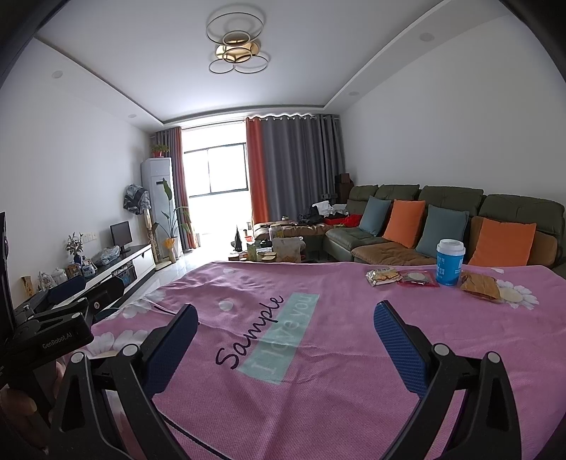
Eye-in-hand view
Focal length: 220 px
(1) How far is point x=192, y=210 from me, looking through this camera?
Solution: 3.90 meters
(2) Which one's further back, the blue cup seen at x=449, y=262 or the pink cloth seen at x=318, y=354?
Solution: The blue cup
(3) Please tell me the depth of point x=301, y=197 as seen from the camera.
Solution: 3.91 meters
(4) Next, the distance between the blue cup seen at x=449, y=262 and the pink cloth seen at x=318, y=354.
Solution: 0.29 meters
